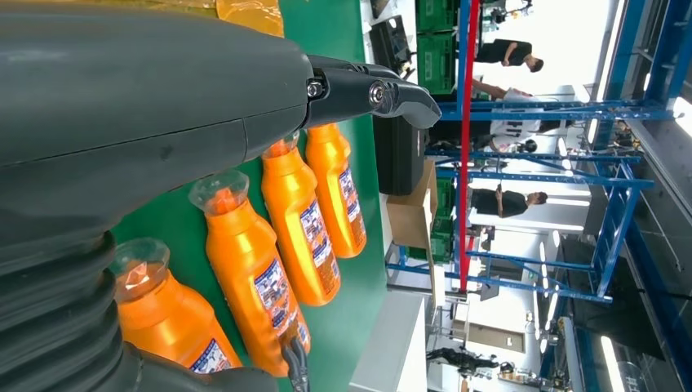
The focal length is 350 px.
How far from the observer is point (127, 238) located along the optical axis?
1.023 ft

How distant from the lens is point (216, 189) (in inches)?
14.81

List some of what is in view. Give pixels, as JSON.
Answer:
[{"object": "bottles", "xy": [252, 269]}]
